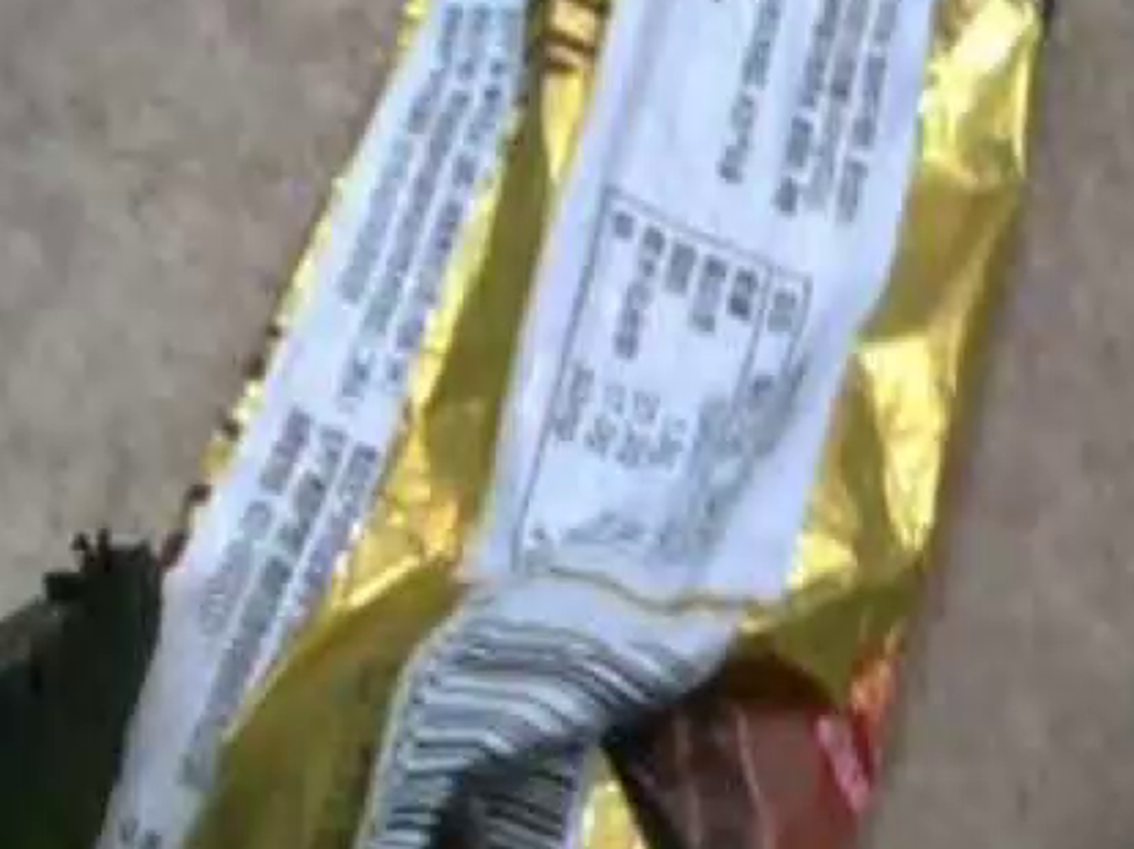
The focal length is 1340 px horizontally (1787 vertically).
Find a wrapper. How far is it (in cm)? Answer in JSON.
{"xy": [543, 576], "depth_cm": 11.3}
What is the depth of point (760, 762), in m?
0.11
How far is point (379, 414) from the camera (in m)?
0.13
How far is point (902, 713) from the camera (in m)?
0.12
